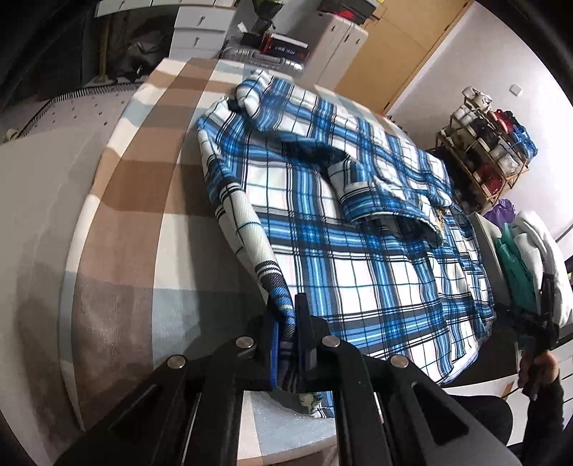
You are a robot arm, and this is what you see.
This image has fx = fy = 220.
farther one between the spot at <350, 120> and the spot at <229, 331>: the spot at <350, 120>
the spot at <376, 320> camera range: 19.2 cm
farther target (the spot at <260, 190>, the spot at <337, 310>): the spot at <260, 190>
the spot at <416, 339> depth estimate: 19.8 cm
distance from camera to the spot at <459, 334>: 22.7 cm
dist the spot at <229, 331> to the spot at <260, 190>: 13.5 cm
